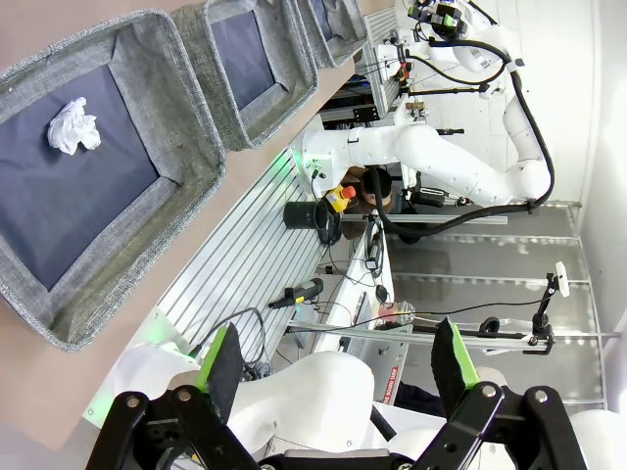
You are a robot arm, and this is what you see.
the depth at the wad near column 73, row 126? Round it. 27 centimeters
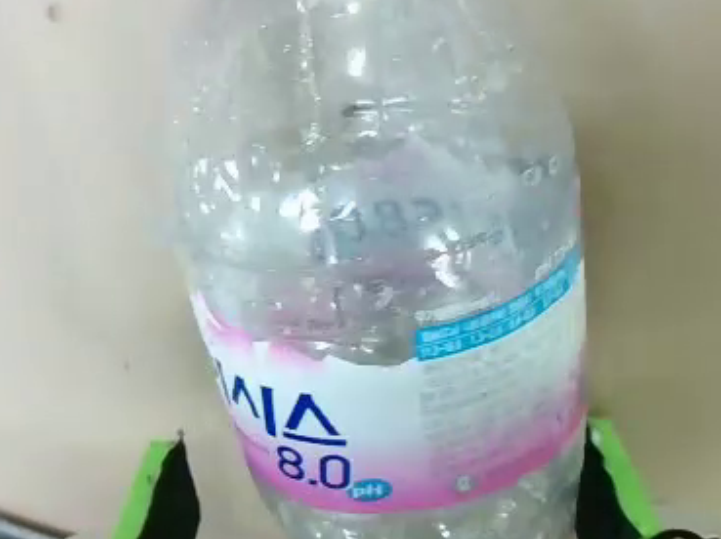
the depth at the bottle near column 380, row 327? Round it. 8 centimeters
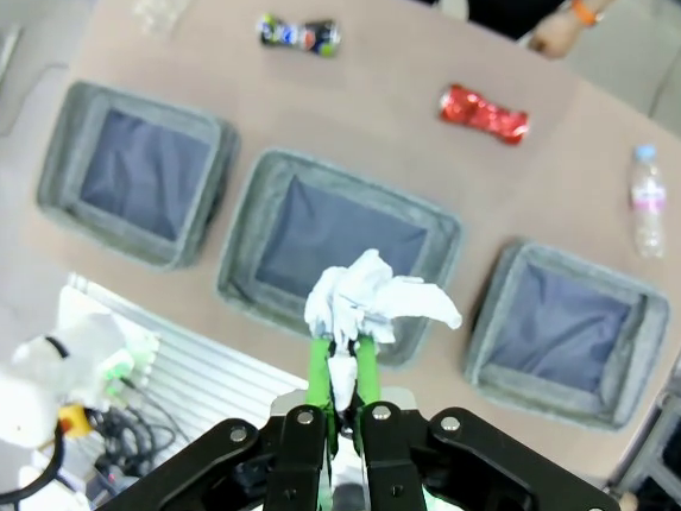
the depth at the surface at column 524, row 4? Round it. 63 centimeters
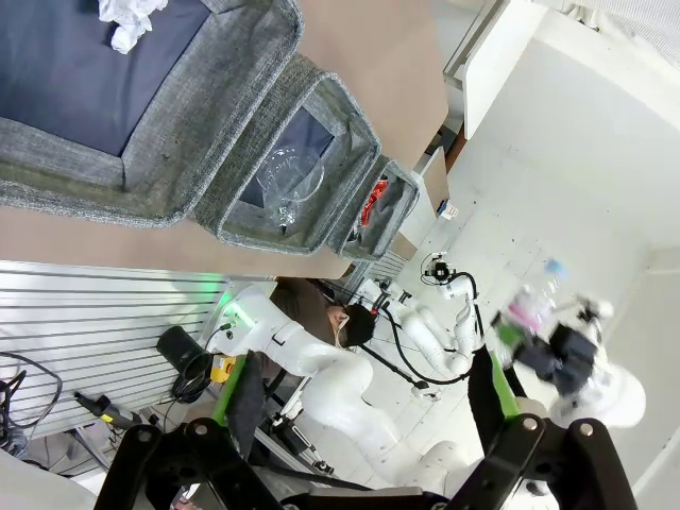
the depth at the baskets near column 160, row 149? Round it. 33 centimeters
